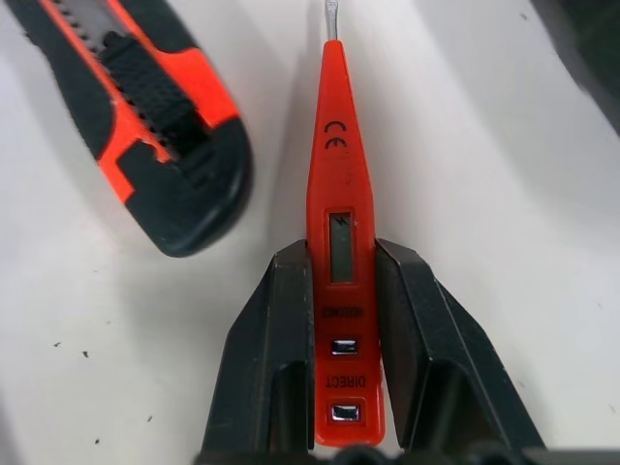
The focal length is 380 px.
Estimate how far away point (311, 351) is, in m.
0.061
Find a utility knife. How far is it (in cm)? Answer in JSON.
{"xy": [145, 125], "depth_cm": 9.7}
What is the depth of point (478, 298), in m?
0.101
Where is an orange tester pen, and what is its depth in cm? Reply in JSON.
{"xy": [341, 282], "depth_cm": 8.8}
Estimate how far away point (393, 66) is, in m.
0.111
